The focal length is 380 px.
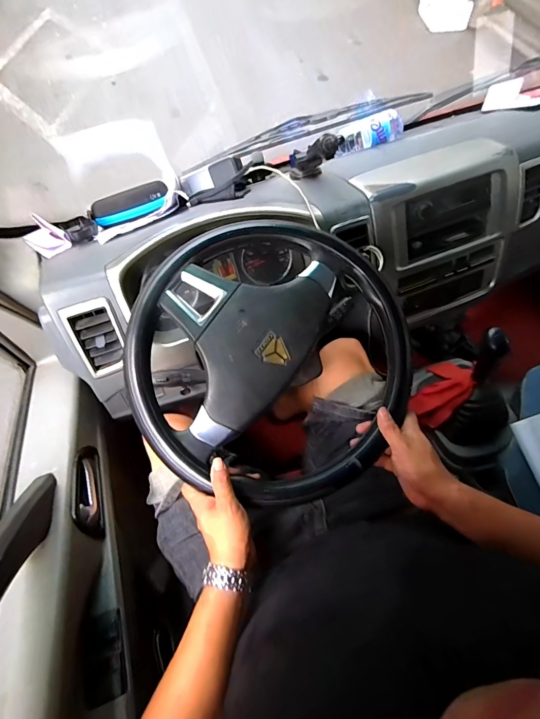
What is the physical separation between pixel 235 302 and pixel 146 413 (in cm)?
19.4

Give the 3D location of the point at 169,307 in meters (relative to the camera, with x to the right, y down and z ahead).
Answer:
(-0.142, -0.074, 0.541)

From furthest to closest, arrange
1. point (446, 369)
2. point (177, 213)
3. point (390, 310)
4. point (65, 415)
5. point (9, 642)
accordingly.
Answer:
point (446, 369) → point (177, 213) → point (65, 415) → point (390, 310) → point (9, 642)

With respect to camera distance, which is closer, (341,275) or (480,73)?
(341,275)

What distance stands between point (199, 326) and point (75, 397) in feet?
1.054

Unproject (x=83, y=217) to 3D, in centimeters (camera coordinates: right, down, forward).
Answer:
(-36.9, -28.0, 75.6)

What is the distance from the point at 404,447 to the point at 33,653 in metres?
0.481

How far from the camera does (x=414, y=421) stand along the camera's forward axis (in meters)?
0.542

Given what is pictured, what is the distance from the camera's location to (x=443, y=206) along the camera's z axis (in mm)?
724

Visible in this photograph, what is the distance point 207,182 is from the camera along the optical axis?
2.535 feet

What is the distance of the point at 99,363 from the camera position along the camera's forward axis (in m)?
0.665

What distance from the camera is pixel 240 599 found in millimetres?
440

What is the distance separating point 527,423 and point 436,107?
0.815m

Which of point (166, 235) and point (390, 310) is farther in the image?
point (166, 235)

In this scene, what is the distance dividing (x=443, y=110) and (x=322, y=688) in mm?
1205

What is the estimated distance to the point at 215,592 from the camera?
17.20 inches

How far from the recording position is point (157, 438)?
1.653 ft

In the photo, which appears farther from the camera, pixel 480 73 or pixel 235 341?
pixel 480 73

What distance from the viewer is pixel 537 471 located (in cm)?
65.8

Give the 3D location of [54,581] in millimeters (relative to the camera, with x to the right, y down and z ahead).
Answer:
(-261, 269, 464)

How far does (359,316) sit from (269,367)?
328 mm

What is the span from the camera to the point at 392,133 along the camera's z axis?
86.1 centimetres

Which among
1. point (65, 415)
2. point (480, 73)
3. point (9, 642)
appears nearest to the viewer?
point (9, 642)
